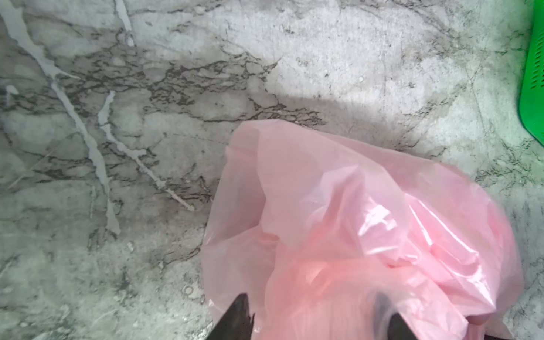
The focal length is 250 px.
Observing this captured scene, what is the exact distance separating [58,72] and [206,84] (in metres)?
0.073

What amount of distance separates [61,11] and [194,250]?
144mm

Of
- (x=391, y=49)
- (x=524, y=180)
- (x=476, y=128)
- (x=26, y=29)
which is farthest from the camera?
(x=524, y=180)

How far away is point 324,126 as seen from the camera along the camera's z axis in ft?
0.638

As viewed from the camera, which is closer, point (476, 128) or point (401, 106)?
point (401, 106)

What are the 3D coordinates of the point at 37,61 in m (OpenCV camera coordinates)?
(-0.119, -0.053, 0.146)

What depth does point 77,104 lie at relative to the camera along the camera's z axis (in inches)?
5.92

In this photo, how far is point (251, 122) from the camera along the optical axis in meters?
0.178

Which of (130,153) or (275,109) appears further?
(275,109)

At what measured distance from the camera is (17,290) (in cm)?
14.1

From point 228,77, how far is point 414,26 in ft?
0.650

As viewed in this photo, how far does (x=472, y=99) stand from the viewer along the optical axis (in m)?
0.254

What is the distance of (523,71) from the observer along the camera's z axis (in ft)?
0.955

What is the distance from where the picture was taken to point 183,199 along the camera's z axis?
0.163 m

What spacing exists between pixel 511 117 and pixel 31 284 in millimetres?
461

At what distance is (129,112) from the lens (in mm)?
157

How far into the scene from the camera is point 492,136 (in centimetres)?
26.2

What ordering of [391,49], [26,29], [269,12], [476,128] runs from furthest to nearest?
1. [476,128]
2. [391,49]
3. [269,12]
4. [26,29]

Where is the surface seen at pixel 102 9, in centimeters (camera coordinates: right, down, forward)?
(-9.5, -8.6, 15.5)

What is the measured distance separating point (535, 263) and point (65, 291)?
1.550 feet

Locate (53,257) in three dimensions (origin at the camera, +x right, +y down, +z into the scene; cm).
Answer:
(-11.0, 4.2, 14.5)

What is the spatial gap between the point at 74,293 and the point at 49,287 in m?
0.011

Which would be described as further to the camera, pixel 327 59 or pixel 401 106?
pixel 401 106
